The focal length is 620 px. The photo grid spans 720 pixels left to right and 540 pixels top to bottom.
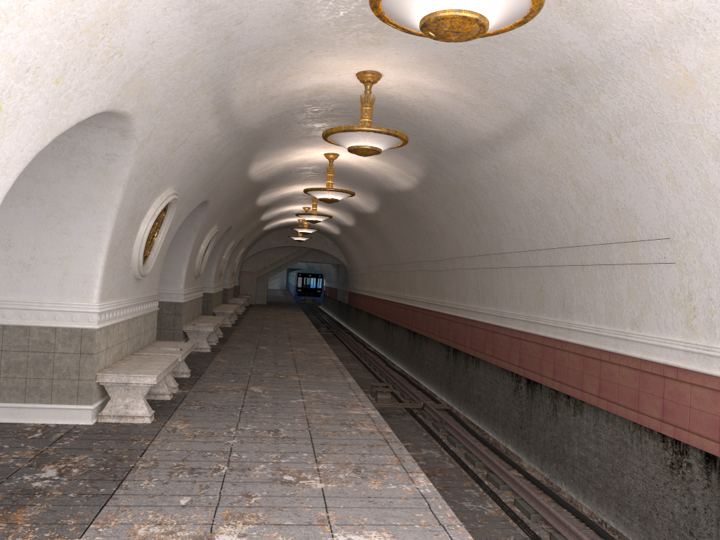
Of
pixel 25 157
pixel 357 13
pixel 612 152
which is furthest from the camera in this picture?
pixel 612 152

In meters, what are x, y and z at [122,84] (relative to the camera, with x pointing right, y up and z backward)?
(-1.72, 1.35, -4.52)

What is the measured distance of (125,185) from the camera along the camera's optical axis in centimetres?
610

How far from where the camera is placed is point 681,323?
5.84m

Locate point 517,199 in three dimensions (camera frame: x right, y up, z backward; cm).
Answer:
(218, 98, -867)

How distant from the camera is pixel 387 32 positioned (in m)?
5.99

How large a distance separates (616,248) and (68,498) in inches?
224

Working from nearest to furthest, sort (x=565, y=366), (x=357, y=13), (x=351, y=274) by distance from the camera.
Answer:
(x=357, y=13) → (x=565, y=366) → (x=351, y=274)

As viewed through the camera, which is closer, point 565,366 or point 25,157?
point 25,157

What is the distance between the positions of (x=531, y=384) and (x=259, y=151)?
18.7ft

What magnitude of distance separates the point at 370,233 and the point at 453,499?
1322cm

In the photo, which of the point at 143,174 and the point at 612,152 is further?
the point at 143,174

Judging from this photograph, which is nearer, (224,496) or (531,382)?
(224,496)

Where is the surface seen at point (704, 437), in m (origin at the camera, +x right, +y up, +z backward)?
(3.03, -1.47, -5.48)

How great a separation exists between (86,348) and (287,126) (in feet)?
14.7

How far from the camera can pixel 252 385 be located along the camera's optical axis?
29.6 feet

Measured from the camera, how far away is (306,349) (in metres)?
13.8

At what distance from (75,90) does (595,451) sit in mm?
6681

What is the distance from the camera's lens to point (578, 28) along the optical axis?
4952mm

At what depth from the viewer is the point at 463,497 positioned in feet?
26.7

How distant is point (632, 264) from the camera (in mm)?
6468

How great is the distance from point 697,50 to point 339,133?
367cm

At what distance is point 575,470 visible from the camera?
7.92 metres
